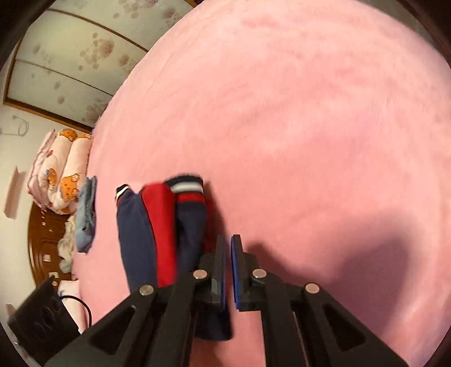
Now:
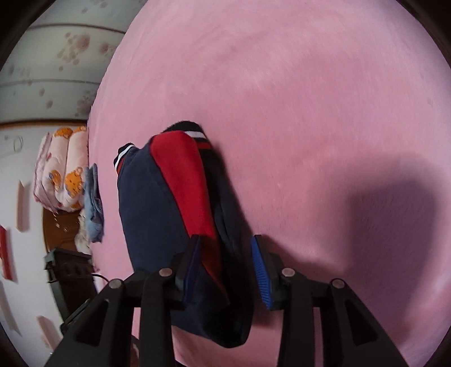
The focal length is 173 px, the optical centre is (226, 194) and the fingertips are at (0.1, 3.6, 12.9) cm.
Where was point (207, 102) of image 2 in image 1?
[224, 157]
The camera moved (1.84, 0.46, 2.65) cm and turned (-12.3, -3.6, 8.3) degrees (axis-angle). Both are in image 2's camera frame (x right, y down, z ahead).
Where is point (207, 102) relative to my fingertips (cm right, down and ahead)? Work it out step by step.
Same point in image 1: (224, 157)
Lens distortion: too large to triangulate
Depth by eye ≈ 13.6 cm
Right of the camera ≈ -1.7 cm
Down from the camera ≈ -8.0 cm
From the fingertips = (right, down, depth) - fingertips = (-1.7, -8.0, 13.6) - (0.1, 3.6, 12.9) = (-1.8, -11.6, 0.7) cm
If I closed now, would that point be between the fingertips? no
